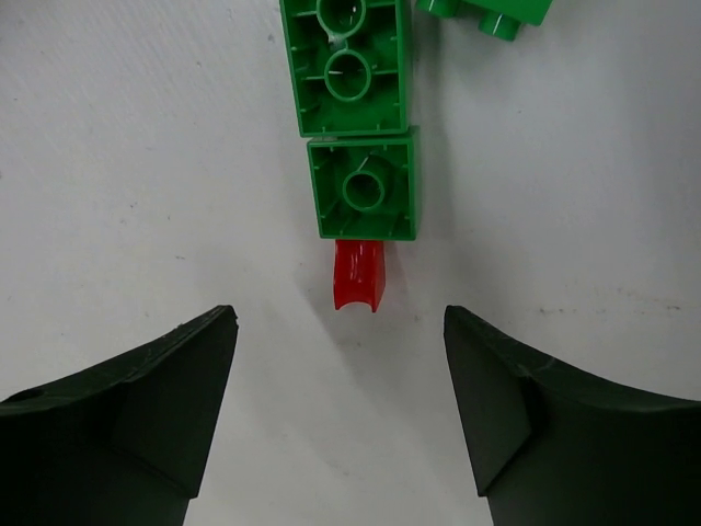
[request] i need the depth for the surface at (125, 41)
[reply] Approximately 14.8 centimetres.
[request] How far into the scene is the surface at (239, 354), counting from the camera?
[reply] 21.2 centimetres.
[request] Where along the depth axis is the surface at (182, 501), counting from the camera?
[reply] 10.6 centimetres, roughly.
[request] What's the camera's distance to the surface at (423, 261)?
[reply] It's about 16.1 centimetres away.
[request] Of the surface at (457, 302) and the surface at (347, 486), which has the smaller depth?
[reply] The surface at (457, 302), I think.
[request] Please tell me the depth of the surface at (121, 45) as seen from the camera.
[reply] Estimated at 14.9 centimetres.
